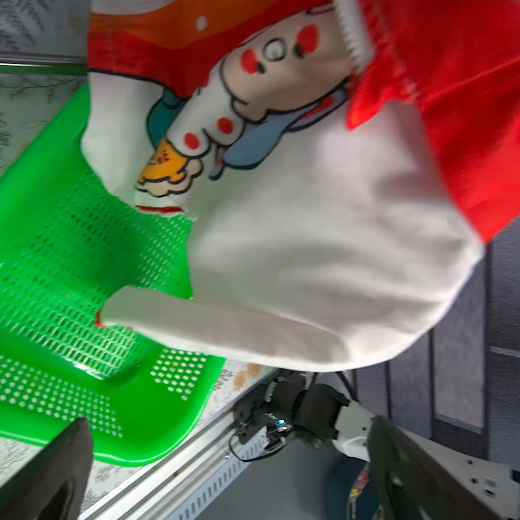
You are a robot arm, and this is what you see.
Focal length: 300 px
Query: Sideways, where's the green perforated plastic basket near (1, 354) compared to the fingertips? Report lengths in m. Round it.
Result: Left: 0.21 meters.
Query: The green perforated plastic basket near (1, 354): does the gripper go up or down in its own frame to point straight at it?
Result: Down.
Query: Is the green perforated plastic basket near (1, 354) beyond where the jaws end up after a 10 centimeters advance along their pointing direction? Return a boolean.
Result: True
